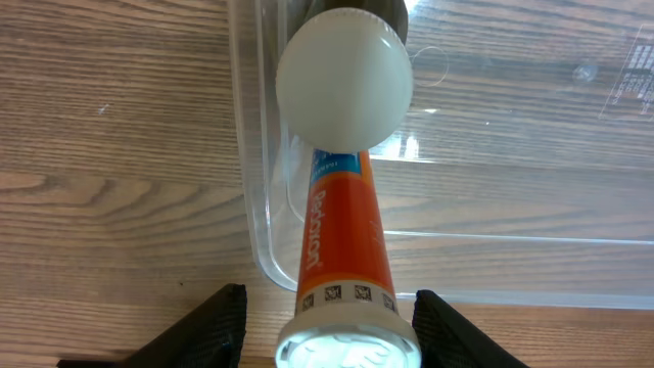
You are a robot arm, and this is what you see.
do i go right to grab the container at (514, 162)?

Yes.

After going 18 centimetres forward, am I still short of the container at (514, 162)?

No.

